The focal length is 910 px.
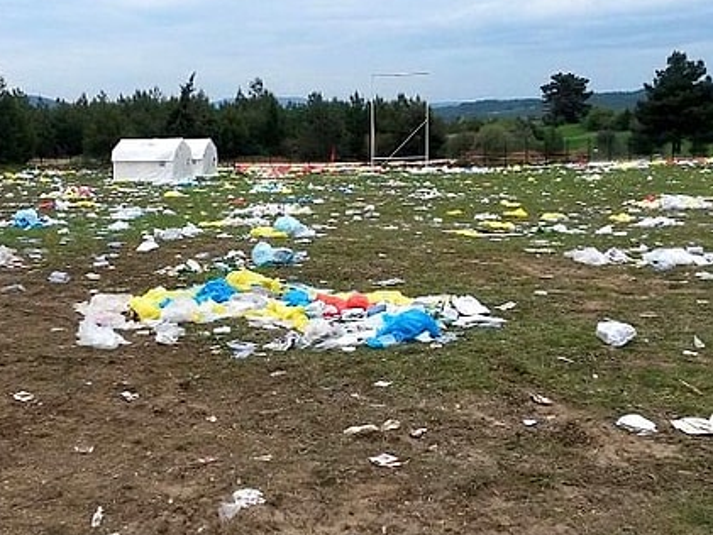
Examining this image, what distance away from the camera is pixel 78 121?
44764 millimetres

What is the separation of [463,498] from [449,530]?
29 cm

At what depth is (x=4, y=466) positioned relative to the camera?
13.0ft

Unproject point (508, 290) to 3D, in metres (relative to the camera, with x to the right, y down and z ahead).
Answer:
(1.28, 0.19, 7.71)

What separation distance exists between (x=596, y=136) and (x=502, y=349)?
40766 mm

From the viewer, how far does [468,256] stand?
32.2 feet

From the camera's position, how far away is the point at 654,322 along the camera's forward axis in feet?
20.9

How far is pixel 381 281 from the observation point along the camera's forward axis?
821 cm

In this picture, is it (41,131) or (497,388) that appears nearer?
(497,388)

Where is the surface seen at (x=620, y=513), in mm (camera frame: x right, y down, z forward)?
(968, 904, 3407)

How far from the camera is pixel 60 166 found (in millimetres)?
39193

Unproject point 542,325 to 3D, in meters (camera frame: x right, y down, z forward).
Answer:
(1.27, 0.40, 6.31)

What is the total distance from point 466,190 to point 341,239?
9.92 meters

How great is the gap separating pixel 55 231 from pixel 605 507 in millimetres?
10690

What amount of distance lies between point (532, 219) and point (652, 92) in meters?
31.8

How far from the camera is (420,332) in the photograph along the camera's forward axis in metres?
5.94

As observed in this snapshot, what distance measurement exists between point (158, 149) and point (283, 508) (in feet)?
85.0

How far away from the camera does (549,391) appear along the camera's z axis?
15.9ft

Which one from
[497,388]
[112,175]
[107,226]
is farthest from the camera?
[112,175]

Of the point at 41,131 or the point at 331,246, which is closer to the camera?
the point at 331,246

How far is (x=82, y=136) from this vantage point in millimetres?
44170

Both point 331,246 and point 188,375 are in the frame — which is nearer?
point 188,375

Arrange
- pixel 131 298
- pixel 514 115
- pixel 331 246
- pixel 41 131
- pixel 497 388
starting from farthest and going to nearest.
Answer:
pixel 514 115, pixel 41 131, pixel 331 246, pixel 131 298, pixel 497 388
